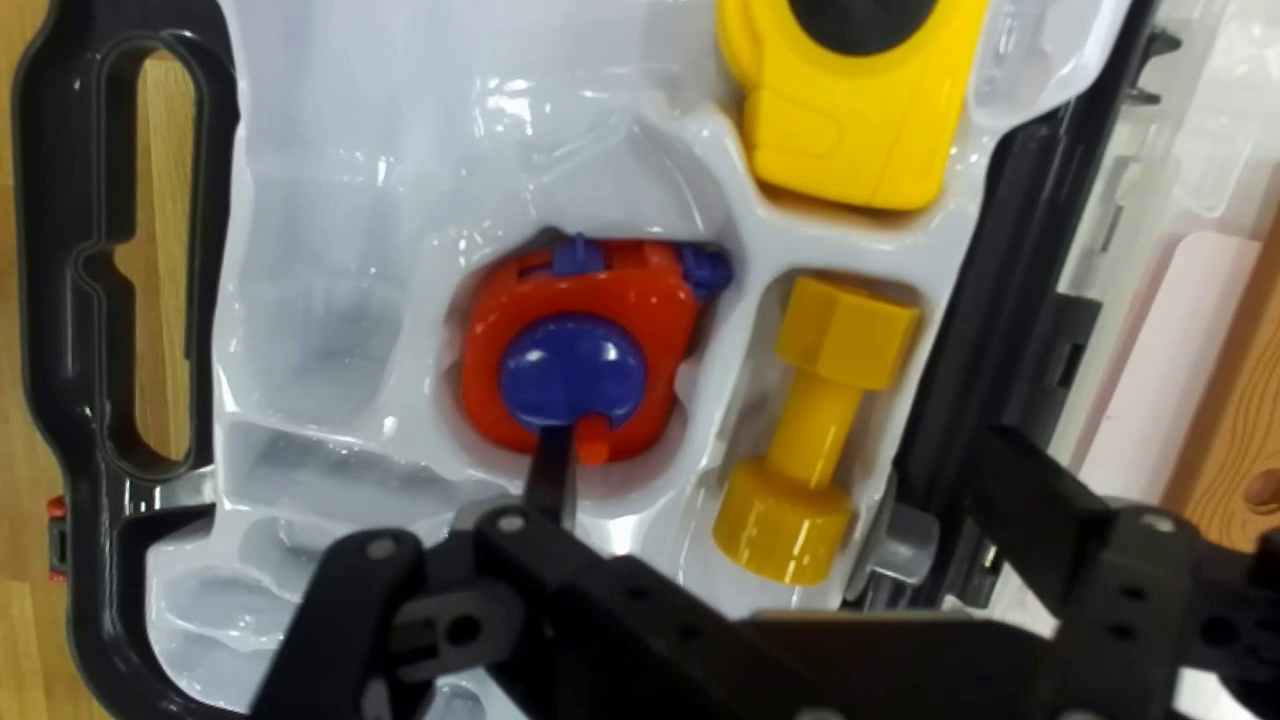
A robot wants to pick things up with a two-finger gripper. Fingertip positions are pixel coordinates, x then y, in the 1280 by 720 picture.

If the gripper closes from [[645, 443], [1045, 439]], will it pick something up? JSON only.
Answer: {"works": false, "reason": "slips"}

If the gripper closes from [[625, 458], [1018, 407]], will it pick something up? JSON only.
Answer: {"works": false, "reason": "slips"}

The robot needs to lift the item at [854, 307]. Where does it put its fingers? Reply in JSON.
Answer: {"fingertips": [[751, 588], [893, 255]]}

